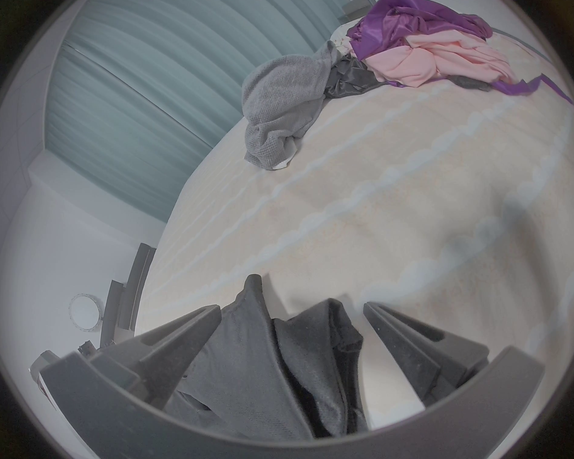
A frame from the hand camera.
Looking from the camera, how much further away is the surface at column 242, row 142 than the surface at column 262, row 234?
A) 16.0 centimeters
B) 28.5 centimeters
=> B
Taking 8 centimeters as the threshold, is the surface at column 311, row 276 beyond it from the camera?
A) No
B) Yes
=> B
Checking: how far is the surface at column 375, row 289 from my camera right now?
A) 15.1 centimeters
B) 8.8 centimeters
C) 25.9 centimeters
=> B
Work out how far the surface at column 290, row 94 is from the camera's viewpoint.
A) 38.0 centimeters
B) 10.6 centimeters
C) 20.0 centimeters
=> C
